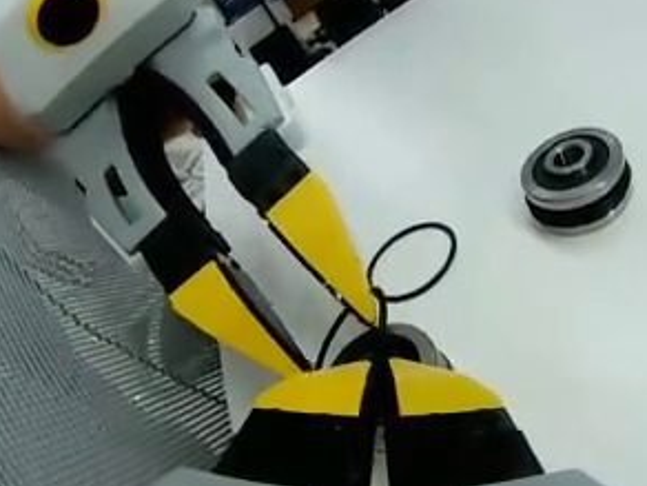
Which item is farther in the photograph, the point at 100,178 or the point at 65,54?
the point at 100,178

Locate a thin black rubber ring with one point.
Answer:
[413, 260]

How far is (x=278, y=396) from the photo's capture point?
0.093 meters

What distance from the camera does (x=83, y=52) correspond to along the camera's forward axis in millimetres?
136

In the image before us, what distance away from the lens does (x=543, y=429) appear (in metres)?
0.116

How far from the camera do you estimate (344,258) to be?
142 mm

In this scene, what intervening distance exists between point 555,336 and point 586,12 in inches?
10.06

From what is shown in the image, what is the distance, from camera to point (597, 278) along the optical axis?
0.137 metres

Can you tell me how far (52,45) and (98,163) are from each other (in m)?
0.048

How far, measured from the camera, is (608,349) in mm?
119

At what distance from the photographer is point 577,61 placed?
231 mm

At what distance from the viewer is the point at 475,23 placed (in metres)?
0.368

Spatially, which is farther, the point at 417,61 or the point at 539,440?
the point at 417,61

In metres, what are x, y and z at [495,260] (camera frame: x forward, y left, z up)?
(0.174, -0.066, -0.009)

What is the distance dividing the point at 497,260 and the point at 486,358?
44mm

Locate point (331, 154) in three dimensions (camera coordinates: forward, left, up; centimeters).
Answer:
(33.8, -0.6, 6.5)

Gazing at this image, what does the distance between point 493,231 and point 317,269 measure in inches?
3.30

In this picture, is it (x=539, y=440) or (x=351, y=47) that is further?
(x=351, y=47)
